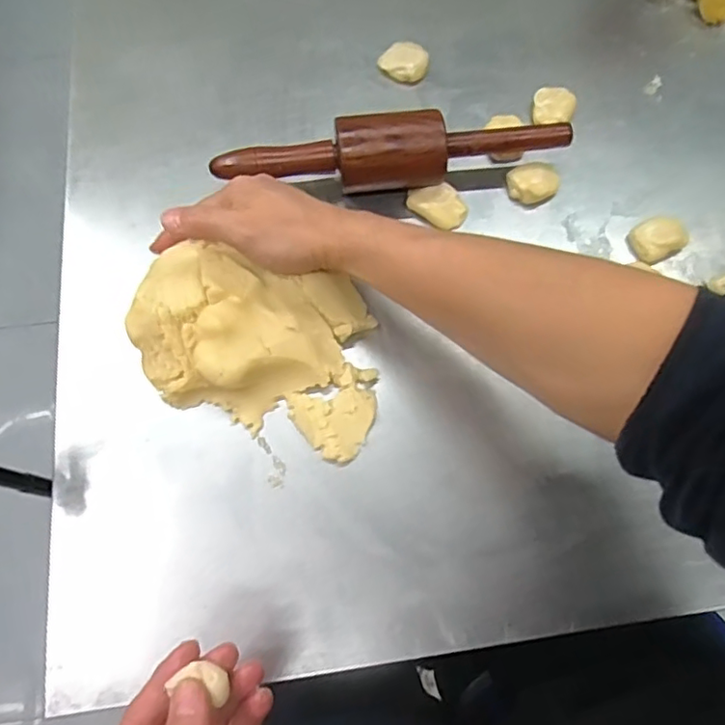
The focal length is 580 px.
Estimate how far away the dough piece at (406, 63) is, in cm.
57.1
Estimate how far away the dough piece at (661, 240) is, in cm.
51.6
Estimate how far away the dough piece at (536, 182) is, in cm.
52.6
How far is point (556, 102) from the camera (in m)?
0.55
